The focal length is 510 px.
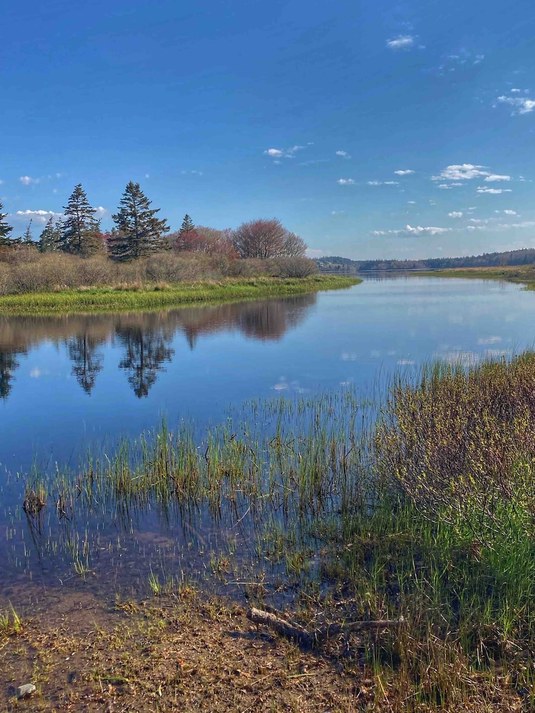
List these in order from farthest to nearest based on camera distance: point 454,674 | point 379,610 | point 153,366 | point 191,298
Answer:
point 191,298 → point 153,366 → point 379,610 → point 454,674

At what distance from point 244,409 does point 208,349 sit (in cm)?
905

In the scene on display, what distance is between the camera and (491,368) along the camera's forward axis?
1118 cm

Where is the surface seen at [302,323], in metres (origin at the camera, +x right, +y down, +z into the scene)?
(1.86, -1.76, 27.13)

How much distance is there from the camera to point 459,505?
4553 millimetres

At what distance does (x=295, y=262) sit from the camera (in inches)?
2605

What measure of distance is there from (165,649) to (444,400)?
550 cm

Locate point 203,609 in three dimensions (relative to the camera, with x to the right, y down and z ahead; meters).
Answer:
(-0.53, 2.12, 4.39)

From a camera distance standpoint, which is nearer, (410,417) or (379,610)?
(379,610)

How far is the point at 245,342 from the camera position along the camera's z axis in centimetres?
2137

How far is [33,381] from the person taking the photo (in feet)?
49.7

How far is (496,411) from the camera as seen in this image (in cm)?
696

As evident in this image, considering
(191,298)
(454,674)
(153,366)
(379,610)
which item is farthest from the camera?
(191,298)

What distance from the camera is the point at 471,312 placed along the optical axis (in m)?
29.0

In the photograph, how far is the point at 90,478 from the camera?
7.34 meters

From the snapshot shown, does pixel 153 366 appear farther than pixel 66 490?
Yes

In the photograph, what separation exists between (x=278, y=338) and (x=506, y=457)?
1743 centimetres

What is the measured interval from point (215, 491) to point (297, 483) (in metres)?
1.10

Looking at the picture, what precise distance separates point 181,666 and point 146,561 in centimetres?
186

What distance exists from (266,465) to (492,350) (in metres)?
11.5

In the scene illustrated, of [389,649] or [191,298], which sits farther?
[191,298]

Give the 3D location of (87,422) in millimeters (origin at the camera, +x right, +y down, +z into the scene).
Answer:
(-3779, 1388, 10903)

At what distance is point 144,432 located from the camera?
9840mm
